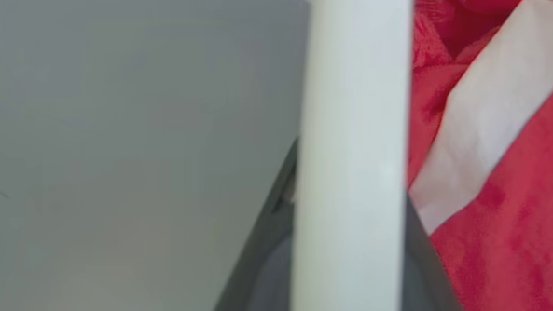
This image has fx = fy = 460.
- What depth would a depth sensor at the camera report for the surface at (x=550, y=234)? Round it. Use a full sentence.
- The surface at (x=550, y=234) is at a depth of 13 cm.
- Compute the norm of the vector from the surface at (x=518, y=305) to the surface at (x=550, y=234). Round it. Use a full sentence.
- The actual distance between the surface at (x=518, y=305) and the surface at (x=550, y=234) is close to 2 cm.
- depth from camera for the surface at (x=481, y=257)
Round it. Use a full sentence.
- The camera sees the surface at (x=481, y=257) at a depth of 13 cm.
- How far into the scene is the surface at (x=536, y=304), counting from the camera? Round it. Use a full sentence.
- The depth of the surface at (x=536, y=304) is 13 cm.
- Work out how far the surface at (x=481, y=257) is from the surface at (x=499, y=110). Round it. Use a full sentence.
- From the surface at (x=481, y=257) to the surface at (x=499, y=110) it is 4 cm.
- i need the depth for the surface at (x=518, y=305)
Round it. Use a full sentence.
- The camera sees the surface at (x=518, y=305) at a depth of 13 cm.
- The surface at (x=493, y=19) is how far from the camera? Round it. Use a full sentence.
- The surface at (x=493, y=19) has a depth from the camera of 18 cm.
